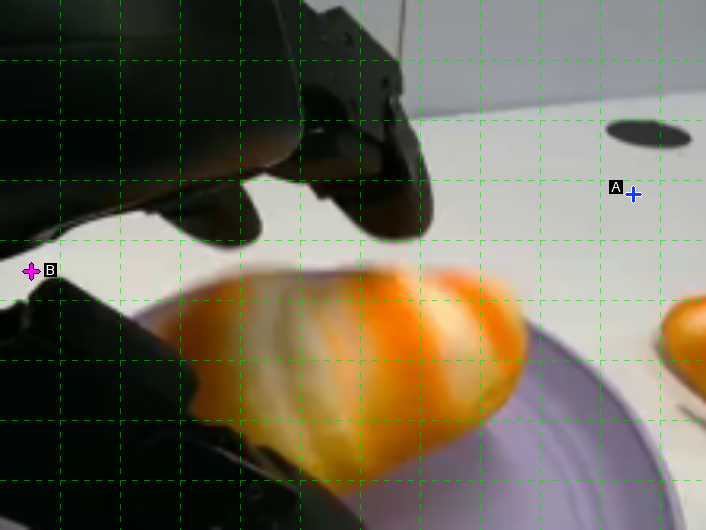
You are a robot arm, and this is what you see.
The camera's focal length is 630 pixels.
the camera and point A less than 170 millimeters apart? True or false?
false
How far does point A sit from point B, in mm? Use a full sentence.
The 3D distance between point B and point A comes to 319 millimeters.
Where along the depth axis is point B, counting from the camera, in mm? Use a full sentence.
The depth of point B is 300 millimeters.
